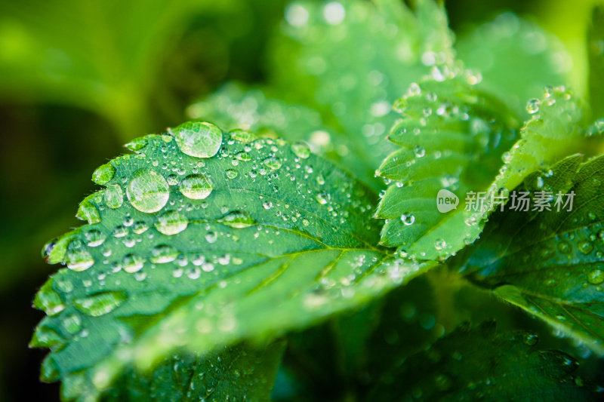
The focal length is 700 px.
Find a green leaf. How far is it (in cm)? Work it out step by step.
Pixel: (207, 255)
Edges: (38, 306), (373, 201)
Span in the image = sqrt((373 - 38)**2 + (306 - 201)**2) = 351 px
Real span ~ 5.0 cm
Depth = focal length * real span / span in the image = 700 * 5.0 / 351 = 10.0 cm
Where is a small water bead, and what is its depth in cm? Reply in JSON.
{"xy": [100, 302], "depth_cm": 9.4}
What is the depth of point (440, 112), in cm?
12.0
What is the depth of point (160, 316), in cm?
9.4
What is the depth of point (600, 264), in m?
0.105
